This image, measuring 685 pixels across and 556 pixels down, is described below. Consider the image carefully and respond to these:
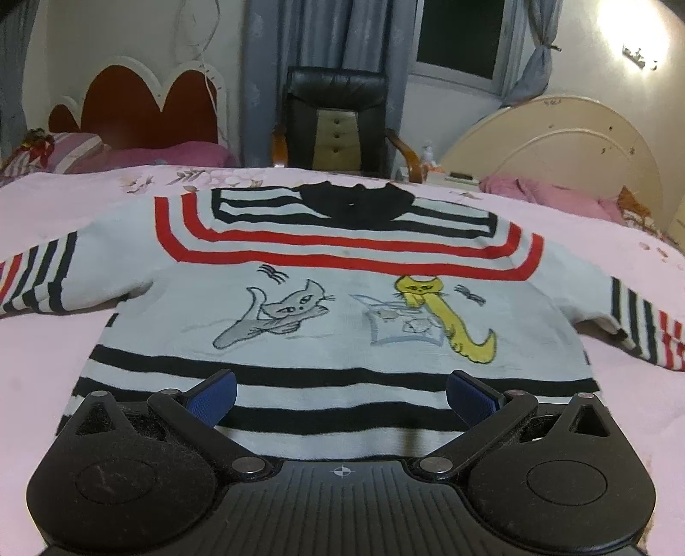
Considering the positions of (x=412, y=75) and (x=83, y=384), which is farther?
(x=412, y=75)

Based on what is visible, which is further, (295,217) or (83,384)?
(295,217)

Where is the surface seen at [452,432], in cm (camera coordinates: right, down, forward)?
(7.0, 8.6, 18.4)

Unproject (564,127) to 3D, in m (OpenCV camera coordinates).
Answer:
(1.226, -0.938, 1.278)

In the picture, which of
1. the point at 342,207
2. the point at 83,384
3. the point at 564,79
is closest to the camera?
the point at 83,384

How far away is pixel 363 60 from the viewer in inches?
45.91

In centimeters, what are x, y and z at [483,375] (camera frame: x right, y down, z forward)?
(11.0, 6.1, 23.0)

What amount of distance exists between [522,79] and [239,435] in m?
1.856

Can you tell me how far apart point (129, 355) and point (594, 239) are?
675 mm

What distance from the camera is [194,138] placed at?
1421mm

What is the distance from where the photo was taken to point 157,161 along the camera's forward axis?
49.90 inches

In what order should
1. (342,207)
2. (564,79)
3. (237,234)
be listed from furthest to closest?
(564,79), (342,207), (237,234)

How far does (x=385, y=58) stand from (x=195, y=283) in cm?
143.5

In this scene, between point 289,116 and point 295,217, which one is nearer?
point 295,217

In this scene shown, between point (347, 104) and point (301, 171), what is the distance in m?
0.963

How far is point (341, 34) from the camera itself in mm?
1099

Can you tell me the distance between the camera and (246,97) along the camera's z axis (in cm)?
126.9

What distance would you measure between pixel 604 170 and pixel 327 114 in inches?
66.93

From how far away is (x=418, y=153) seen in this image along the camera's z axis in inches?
61.86

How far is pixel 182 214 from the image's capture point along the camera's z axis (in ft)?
1.156

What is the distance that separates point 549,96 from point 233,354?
6.148 ft

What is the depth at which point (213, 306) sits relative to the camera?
25.4 cm

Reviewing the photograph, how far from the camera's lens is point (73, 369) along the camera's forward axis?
0.623ft
